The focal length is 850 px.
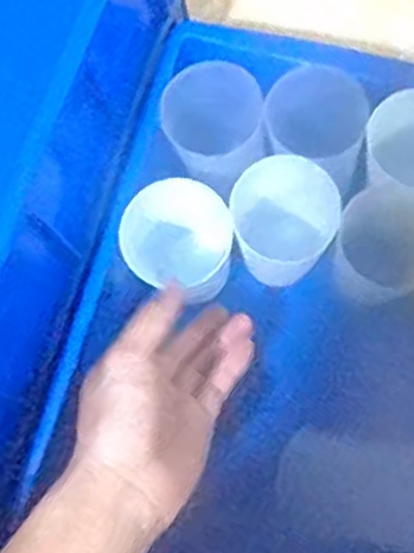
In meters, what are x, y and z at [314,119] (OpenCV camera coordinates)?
(0.066, -0.095, 0.508)

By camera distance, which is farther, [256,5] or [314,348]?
[256,5]

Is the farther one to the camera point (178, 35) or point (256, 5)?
point (256, 5)

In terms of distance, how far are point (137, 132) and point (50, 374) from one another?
0.150m

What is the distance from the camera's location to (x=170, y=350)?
0.506 meters

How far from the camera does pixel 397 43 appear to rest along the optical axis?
0.625 metres

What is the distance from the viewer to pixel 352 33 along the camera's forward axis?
0.628 metres

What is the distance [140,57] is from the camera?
0.516m

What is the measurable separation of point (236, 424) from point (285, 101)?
205 millimetres

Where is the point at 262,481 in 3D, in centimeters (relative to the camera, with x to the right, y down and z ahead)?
(3.4, 12.2, 51.5)

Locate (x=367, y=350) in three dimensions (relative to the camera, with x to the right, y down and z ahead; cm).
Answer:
(10.3, 4.8, 54.0)

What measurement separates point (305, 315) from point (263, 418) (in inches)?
2.88

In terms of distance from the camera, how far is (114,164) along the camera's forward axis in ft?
1.677

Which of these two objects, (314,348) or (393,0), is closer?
(314,348)

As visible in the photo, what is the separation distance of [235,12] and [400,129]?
0.207 meters

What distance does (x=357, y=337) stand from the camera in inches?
21.52

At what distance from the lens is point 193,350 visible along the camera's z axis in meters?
0.509

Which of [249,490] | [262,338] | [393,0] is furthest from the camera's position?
[393,0]

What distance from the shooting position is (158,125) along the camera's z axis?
506mm

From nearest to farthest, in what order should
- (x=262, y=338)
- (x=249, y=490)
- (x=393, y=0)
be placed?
1. (x=249, y=490)
2. (x=262, y=338)
3. (x=393, y=0)

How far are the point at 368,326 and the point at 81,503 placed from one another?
23.3cm

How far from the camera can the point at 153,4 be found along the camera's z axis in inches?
19.84

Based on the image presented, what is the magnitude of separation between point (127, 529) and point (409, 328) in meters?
0.229
